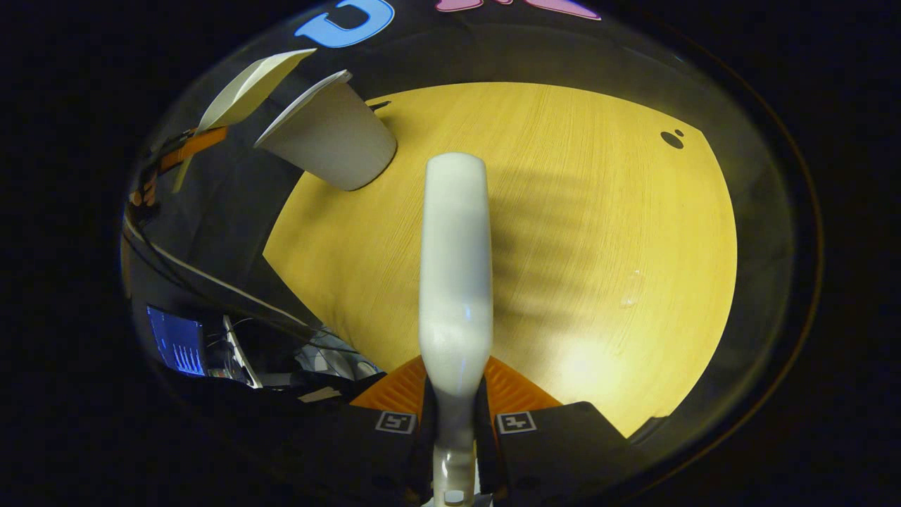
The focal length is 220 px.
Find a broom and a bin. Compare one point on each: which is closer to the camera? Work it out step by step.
Broom: pixel (455, 282), depth ≈ 9.8 cm
Bin: pixel (331, 141), depth ≈ 27.2 cm
Comparison: 9.8 < 27.2
Closer: broom
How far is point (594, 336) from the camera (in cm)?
20.5
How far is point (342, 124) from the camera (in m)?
0.259
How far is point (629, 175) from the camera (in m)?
0.221
